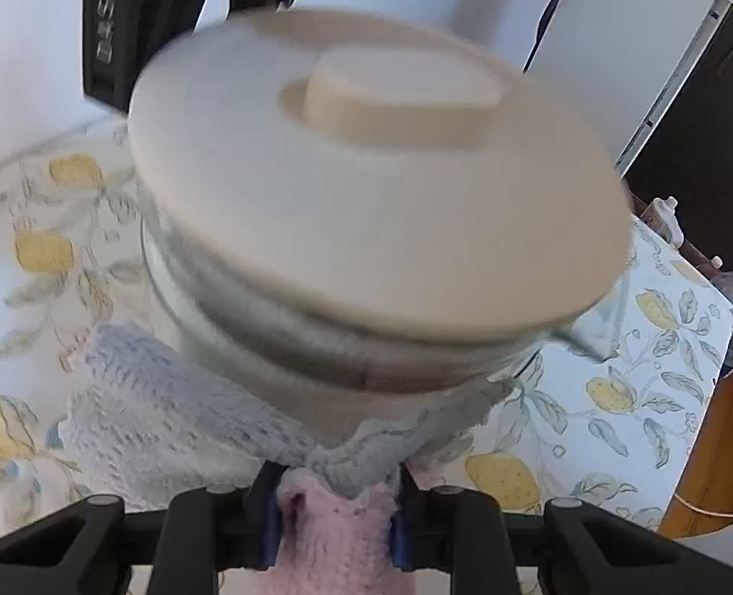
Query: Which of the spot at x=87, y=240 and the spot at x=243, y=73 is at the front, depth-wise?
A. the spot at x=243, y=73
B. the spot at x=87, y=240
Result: A. the spot at x=243, y=73
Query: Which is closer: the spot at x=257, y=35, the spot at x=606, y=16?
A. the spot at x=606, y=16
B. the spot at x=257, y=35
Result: B. the spot at x=257, y=35
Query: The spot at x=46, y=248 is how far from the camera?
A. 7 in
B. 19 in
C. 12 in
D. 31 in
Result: C. 12 in
